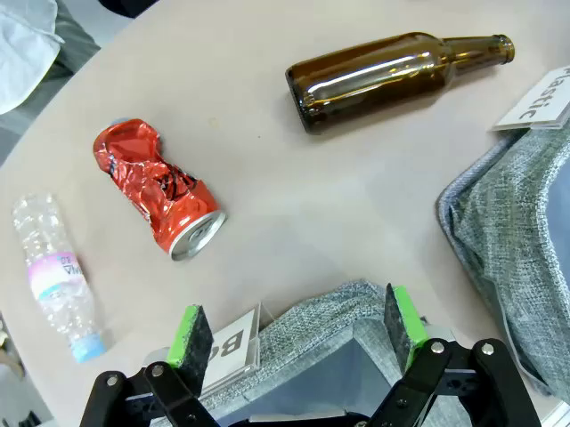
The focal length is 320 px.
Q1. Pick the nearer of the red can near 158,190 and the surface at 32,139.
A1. Between the surface at 32,139 and the red can near 158,190, the nearer to the camera turns out to be the red can near 158,190.

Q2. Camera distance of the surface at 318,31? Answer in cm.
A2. The distance from the camera to the surface at 318,31 is 25.9 centimetres.

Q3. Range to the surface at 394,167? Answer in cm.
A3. Relative to the camera, the surface at 394,167 sits at a depth of 23.8 centimetres.

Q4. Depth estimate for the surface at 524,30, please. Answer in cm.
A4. The depth at the surface at 524,30 is 22.9 centimetres.

